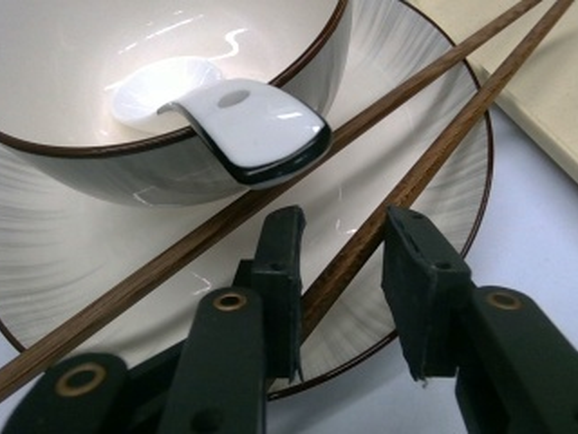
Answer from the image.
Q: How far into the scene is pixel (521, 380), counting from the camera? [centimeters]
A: It's roughly 5.0 centimeters from the lens.
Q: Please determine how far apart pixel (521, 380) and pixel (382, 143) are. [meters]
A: I get 0.117 meters.
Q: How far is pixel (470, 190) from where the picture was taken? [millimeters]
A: It's roughly 120 millimeters from the lens.
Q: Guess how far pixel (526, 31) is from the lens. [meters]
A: It's 0.176 meters away.
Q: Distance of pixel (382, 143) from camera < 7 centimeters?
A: no
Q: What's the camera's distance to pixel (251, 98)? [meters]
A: Its depth is about 0.069 meters.
